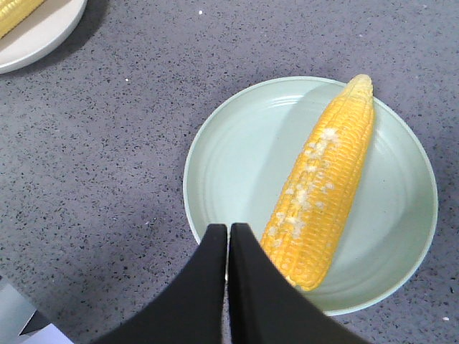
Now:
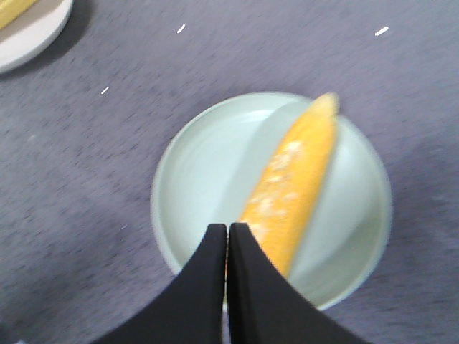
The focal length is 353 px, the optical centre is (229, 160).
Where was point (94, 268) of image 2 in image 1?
[126, 262]
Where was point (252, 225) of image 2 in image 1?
[287, 218]
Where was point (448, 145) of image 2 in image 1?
out of view
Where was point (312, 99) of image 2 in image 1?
[344, 82]
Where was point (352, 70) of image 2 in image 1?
[386, 48]
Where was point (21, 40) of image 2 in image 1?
[41, 30]
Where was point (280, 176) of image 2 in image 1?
[315, 166]
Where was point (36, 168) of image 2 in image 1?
[63, 161]
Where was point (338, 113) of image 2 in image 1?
[373, 96]
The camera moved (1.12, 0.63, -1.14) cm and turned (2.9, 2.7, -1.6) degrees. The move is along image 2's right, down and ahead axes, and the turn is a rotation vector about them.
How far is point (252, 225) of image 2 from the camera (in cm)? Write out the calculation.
In image 1: (287, 218)
Lens distortion: small
With the camera's turn undone = (287, 218) rotated by (-2.9, -2.7, 1.6) degrees = (269, 237)
Disparity in x = 269 - 252 = 17 px
Pixels from centre = 269 - 229 = 40 px
Depth = (focal length * move right - pixels from centre * move ahead) / disparity = (353 * 1.12 - 40 * (-1.14)) / 17 = (395.36 - (-45.6)) / 17 = 440.96 / 17 = 25.9 cm
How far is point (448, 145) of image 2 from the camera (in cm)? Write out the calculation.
In image 1: out of view, so can't triangulate
Estimated depth: about 35.5 cm
